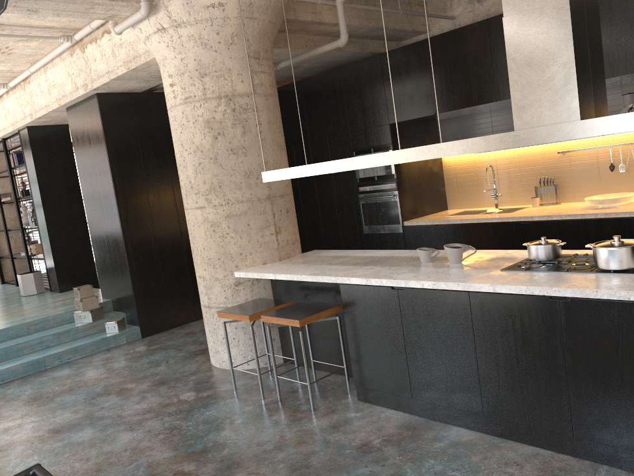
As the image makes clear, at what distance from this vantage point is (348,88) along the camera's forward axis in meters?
7.45

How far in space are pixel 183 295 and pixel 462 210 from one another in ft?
12.5

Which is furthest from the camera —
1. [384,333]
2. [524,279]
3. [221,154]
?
[221,154]

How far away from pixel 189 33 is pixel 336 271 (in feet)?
8.07

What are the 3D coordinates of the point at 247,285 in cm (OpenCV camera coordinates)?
(-64, 44, 533)

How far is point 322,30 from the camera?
6.68 meters

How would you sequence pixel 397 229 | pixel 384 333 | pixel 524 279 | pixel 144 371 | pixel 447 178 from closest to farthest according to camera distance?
pixel 524 279
pixel 384 333
pixel 144 371
pixel 397 229
pixel 447 178

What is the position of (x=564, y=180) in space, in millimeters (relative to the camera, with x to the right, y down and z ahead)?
(2864, -660, 6657)

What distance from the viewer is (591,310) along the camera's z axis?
2.90 metres

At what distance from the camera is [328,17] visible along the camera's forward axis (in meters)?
6.32

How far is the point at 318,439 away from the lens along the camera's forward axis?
3800mm

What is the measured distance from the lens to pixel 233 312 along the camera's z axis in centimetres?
473

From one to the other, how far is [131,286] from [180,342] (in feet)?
3.28

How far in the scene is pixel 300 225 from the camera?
8.65 metres

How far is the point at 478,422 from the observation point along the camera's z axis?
3554mm

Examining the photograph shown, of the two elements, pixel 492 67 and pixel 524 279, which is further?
pixel 492 67

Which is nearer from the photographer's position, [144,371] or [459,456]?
[459,456]

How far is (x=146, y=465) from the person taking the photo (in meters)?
3.80

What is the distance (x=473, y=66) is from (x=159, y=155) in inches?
156

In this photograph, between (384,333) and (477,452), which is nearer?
(477,452)

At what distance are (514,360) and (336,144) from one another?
16.4 ft

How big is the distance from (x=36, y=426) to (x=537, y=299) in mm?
4074

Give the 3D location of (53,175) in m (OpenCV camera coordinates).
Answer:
(-4.05, -0.97, 8.91)
